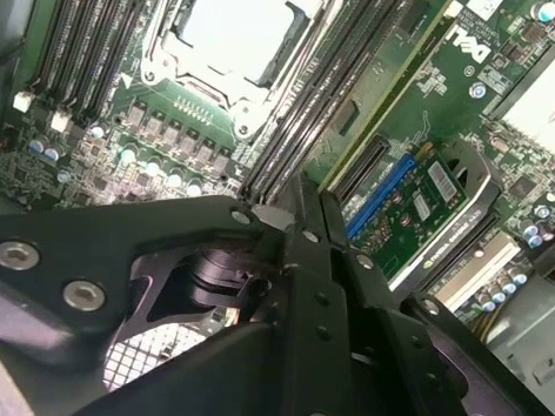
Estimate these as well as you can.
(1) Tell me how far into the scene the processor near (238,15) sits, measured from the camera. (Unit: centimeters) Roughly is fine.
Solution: ~22 centimeters
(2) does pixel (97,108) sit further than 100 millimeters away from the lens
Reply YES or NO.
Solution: YES
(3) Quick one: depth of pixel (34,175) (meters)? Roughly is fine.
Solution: ~0.28 meters
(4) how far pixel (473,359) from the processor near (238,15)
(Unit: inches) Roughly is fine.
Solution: ~7 inches
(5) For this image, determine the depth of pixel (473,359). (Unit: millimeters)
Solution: ~106 millimeters
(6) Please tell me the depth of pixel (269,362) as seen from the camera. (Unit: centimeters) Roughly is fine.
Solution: ~8 centimeters
